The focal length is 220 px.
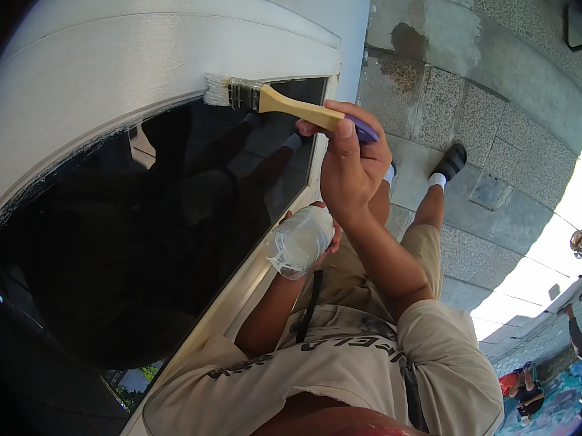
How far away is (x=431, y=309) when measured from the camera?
0.884ft

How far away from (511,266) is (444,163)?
1.031 meters

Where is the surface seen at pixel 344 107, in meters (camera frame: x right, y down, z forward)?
(0.046, -0.097, 0.174)

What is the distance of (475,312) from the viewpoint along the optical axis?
1348 millimetres

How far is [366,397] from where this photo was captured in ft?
0.490

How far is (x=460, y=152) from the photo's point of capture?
2.693 feet

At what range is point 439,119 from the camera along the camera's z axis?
81.6 centimetres

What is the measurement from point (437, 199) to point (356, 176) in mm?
782

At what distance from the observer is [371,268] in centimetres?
33.0

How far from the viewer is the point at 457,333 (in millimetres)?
207

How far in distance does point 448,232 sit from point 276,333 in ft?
3.983

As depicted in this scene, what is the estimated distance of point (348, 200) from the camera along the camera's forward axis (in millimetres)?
213

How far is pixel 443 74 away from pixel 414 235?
0.790 m

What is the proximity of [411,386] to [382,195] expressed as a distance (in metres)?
0.792

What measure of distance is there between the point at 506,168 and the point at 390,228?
811mm

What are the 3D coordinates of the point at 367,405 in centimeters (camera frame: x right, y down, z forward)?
(6.6, 17.0, 14.0)

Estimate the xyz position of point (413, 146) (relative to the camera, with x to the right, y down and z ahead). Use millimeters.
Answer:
(604, -359, 955)

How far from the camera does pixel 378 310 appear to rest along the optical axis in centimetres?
44.3
